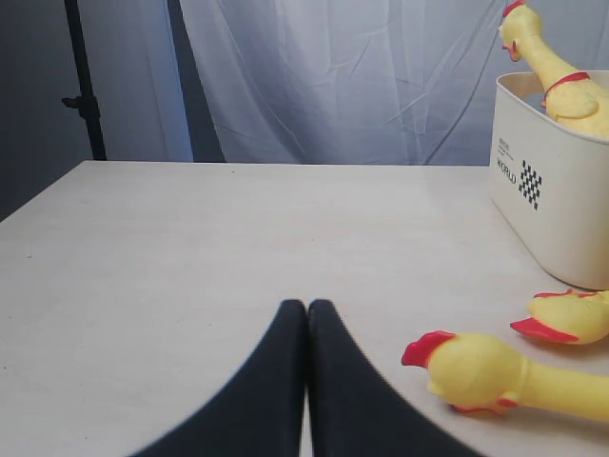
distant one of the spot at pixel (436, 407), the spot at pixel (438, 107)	The spot at pixel (438, 107)
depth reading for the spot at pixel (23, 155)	104.3 cm
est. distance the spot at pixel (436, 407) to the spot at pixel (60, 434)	25.4 cm
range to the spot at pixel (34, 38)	90.0 cm
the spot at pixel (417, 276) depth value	45.4 cm
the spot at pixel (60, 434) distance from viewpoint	31.6 cm
